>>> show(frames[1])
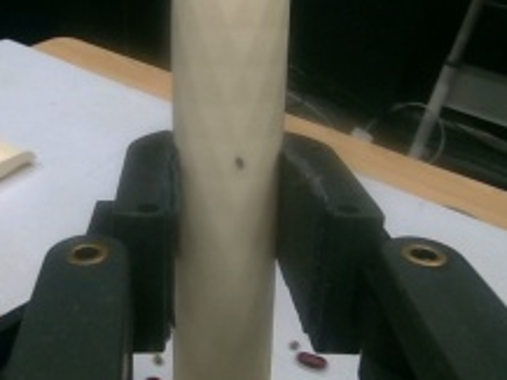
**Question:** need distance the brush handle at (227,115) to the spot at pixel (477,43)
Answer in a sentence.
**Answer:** The straight-line distance between the brush handle at (227,115) and the spot at pixel (477,43) is 66.8 inches.

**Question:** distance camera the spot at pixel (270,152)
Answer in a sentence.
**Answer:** The picture puts the spot at pixel (270,152) at a depth of 3.8 inches.

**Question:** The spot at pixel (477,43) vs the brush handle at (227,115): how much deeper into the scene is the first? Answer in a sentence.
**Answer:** From the camera, the spot at pixel (477,43) is more distant than the brush handle at (227,115) by 59.1 inches.

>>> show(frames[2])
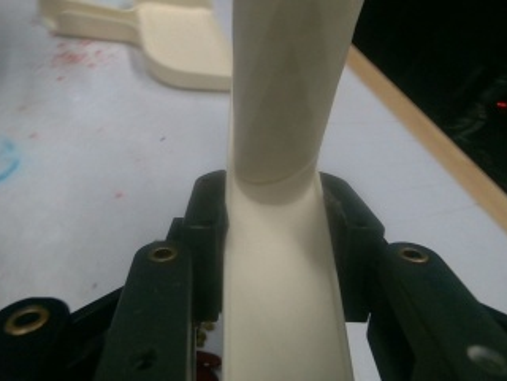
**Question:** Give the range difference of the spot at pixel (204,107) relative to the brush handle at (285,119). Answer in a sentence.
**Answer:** Seen from the camera, the spot at pixel (204,107) lies further off than the brush handle at (285,119) by about 8.2 inches.

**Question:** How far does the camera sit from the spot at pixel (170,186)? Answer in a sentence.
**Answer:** The scene depth at the spot at pixel (170,186) is 8.8 inches.

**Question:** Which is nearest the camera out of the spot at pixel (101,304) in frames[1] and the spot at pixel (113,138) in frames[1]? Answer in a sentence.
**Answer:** Of the spot at pixel (101,304) in frames[1] and the spot at pixel (113,138) in frames[1], the shallower in depth is the spot at pixel (101,304) in frames[1].

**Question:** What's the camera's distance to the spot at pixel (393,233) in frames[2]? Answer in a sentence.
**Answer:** The estimated depth of the spot at pixel (393,233) in frames[2] from the camera is 10.4 inches.

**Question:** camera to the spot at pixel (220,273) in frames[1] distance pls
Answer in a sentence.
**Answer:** Judging by eye, the spot at pixel (220,273) in frames[1] is 3.9 inches from the camera.

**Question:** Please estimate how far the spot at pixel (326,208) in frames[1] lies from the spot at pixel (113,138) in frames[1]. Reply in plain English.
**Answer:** Straight-line distance, the spot at pixel (326,208) in frames[1] to the spot at pixel (113,138) in frames[1]: 15.8 inches.

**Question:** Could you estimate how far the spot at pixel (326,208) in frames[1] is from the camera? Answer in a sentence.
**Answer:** The picture puts the spot at pixel (326,208) in frames[1] at a depth of 3.1 inches.

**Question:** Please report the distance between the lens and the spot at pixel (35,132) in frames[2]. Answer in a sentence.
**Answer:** Seen from the camera, the spot at pixel (35,132) in frames[2] lies at a depth of 8.6 inches.

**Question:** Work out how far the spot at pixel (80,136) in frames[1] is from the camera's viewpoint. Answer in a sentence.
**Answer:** The distance between the camera and the spot at pixel (80,136) in frames[1] comes out to 17.5 inches.

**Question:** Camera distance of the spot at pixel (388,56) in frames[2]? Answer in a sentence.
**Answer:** The camera sees the spot at pixel (388,56) in frames[2] at a depth of 53.6 inches.

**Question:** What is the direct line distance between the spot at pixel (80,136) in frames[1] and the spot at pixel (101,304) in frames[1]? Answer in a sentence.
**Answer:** The segment joining the spot at pixel (80,136) in frames[1] and the spot at pixel (101,304) in frames[1] has a length of 16.3 inches.

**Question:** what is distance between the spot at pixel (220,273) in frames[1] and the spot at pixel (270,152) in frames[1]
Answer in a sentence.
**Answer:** The distance separating the spot at pixel (220,273) in frames[1] and the spot at pixel (270,152) in frames[1] is roughly 1.0 inches.

